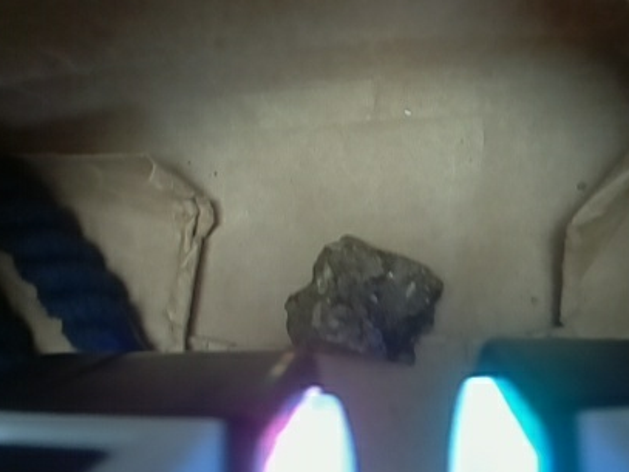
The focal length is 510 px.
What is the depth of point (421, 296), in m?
0.141
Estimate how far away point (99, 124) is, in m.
0.137
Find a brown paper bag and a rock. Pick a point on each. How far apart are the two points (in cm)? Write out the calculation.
Brown paper bag: pixel (414, 136), depth ≈ 14.2 cm
Rock: pixel (362, 299), depth ≈ 14.0 cm
Offset in the image plane ≈ 4.7 cm
Depth offset = 14.2 - 14.0 = 0.2 cm
Distance = √(offset in the image plane² + depth offset²) = √(4.7² + 0.2²) = 4.7 cm
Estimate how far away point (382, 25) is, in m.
0.132
